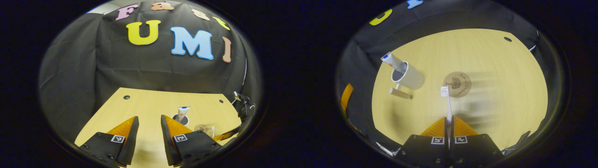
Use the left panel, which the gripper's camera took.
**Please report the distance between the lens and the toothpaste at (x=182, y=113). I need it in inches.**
10.2

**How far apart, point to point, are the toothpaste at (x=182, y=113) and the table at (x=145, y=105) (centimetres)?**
31.1

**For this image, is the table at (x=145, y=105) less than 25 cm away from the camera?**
nope

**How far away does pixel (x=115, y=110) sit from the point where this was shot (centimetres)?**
45.2

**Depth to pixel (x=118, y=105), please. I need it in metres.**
0.508

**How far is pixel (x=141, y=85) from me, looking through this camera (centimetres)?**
79.7

